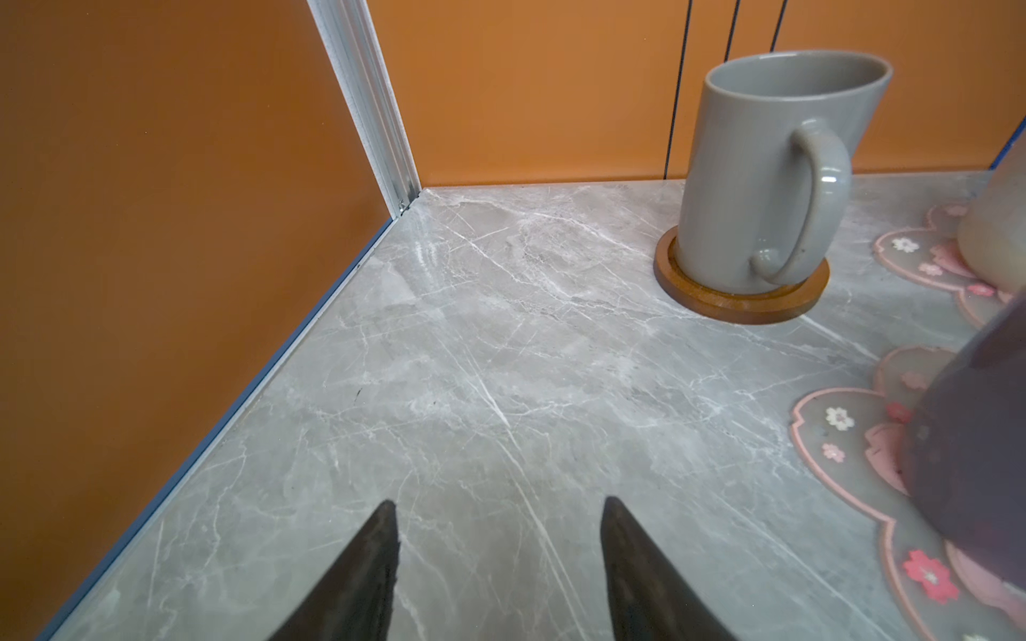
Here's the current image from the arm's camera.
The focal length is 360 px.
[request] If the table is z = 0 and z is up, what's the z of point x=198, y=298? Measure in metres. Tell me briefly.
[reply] Point x=198, y=298 is 0.047 m above the table.
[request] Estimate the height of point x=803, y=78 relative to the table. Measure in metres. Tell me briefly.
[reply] Relative to the table, the height of point x=803, y=78 is 0.114 m.
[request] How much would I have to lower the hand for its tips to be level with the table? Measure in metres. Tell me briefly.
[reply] The fingertips are 0.091 m off the table.
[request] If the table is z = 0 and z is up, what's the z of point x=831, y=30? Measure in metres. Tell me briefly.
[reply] Relative to the table, the height of point x=831, y=30 is 0.099 m.
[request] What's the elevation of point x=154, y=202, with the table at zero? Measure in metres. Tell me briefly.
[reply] Point x=154, y=202 is 0.113 m above the table.
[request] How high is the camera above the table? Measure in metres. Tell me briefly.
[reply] The camera is 0.191 m above the table.
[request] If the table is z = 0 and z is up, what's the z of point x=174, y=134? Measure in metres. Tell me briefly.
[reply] Relative to the table, the height of point x=174, y=134 is 0.141 m.
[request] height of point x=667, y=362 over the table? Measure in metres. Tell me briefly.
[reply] Point x=667, y=362 is 0.000 m above the table.
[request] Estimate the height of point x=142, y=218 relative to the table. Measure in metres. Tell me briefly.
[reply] Relative to the table, the height of point x=142, y=218 is 0.109 m.
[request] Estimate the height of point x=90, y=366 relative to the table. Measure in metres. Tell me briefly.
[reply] Point x=90, y=366 is 0.059 m above the table.
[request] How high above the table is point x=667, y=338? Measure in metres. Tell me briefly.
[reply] Measured up from the table, point x=667, y=338 is at 0.000 m.
